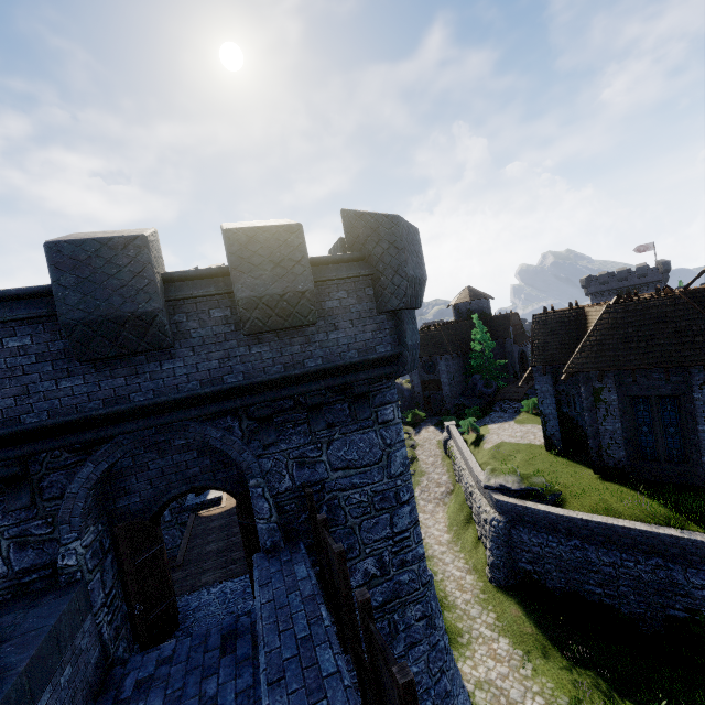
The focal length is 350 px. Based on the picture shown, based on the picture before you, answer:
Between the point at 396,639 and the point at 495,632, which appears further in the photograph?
the point at 495,632

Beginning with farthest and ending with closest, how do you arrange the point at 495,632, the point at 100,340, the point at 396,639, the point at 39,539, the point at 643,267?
the point at 643,267, the point at 495,632, the point at 396,639, the point at 39,539, the point at 100,340

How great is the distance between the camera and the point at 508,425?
3061 centimetres

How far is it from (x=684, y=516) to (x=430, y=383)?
2826 cm

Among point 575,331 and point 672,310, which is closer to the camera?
point 672,310

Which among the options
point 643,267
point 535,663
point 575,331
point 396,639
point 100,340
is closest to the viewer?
point 100,340

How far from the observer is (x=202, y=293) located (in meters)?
6.15

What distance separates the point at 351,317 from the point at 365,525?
449cm

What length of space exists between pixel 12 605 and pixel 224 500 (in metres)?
8.12

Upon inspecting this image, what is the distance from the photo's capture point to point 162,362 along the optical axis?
237 inches

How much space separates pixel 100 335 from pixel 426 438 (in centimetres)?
3550

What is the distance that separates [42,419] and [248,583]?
5829 mm

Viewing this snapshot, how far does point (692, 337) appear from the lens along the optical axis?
16.2 meters

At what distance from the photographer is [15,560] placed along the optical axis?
5.77 meters

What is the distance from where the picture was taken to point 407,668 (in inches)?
110

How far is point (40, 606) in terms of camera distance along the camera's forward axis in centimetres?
537

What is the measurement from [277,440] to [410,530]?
12.3 feet

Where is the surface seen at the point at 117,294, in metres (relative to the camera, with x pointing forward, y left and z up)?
(5.38, 3.59, 0.88)

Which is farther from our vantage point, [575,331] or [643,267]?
[643,267]

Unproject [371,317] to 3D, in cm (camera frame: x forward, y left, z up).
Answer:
(721, -39, 71)

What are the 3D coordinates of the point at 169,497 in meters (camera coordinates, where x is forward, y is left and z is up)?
(7.28, 3.79, -2.99)

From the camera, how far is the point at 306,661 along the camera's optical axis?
14.3 ft

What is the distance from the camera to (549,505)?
18.2m
